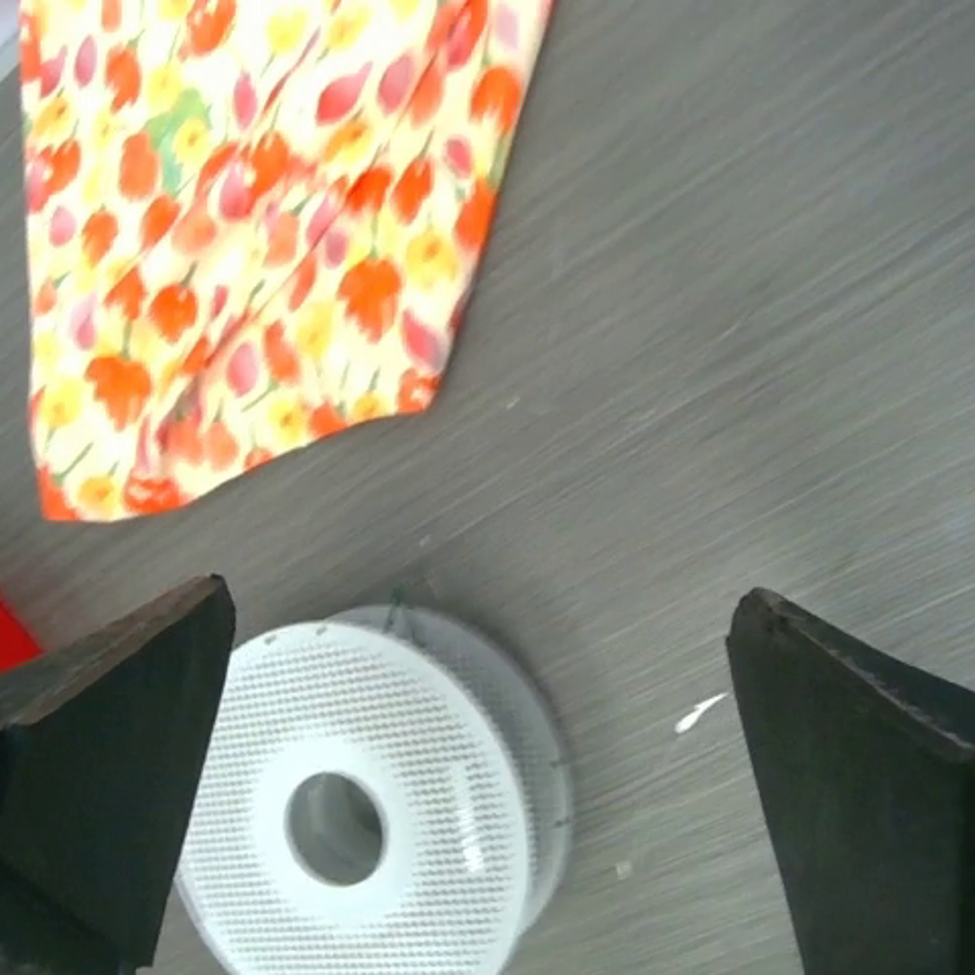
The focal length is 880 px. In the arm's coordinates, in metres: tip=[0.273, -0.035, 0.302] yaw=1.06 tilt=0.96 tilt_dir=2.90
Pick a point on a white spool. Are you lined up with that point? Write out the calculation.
White spool: pixel (374, 854)
Where the gripper would land, going straight down: (704, 557)
Gap right in the picture ≈ -0.155 m
Gap up in the picture ≈ -0.147 m
Picture right, in the arm's axes = (cos(yaw), sin(yaw)) = (cos(1.06), sin(1.06)) = (0.489, 0.872)
Picture up, in the arm's axes = (-sin(yaw), cos(yaw)) = (-0.872, 0.489)
Move = gap right × picture right + gap up × picture up = -0.155 × (0.489, 0.872) + (-0.147) × (-0.872, 0.489) = (0.052, -0.207) m
New position = tip + move = (0.273, -0.035) + (0.052, -0.207) = (0.325, -0.242) m
Length of the move = √(0.052² + (-0.207)²) = 0.213 m
Lined up (within 0.02 m)? 0.213 ≥ 0.02, so no
